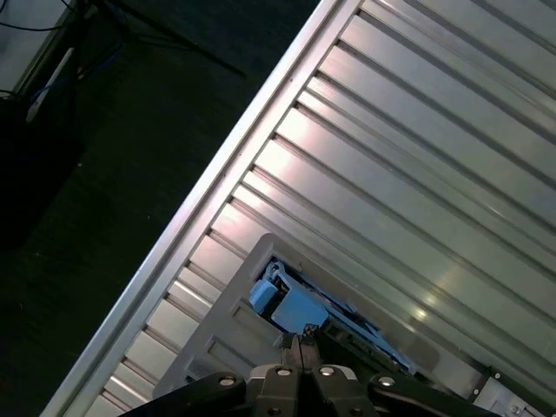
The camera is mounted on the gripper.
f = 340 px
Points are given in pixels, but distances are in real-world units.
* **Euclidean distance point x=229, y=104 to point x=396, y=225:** 94.3 cm
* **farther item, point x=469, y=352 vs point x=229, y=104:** point x=229, y=104
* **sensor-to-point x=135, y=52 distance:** 118.1 cm
